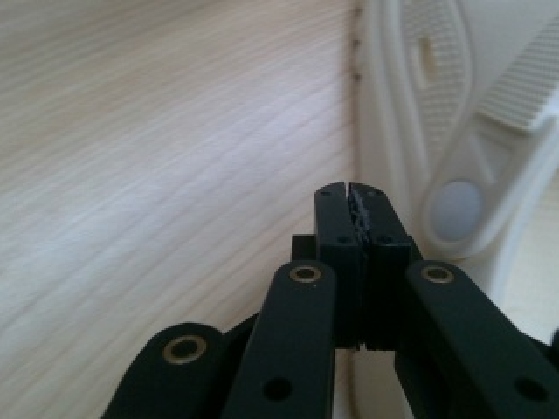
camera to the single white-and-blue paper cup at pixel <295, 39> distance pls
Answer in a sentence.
I can't see the single white-and-blue paper cup here.
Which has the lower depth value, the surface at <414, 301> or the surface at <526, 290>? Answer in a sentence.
The nearer to the camera, of the surface at <414, 301> and the surface at <526, 290>, is the surface at <414, 301>.
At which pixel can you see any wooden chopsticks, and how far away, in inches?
I can't spot any wooden chopsticks.
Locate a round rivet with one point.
<456, 210>
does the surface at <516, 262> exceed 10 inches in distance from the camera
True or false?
False
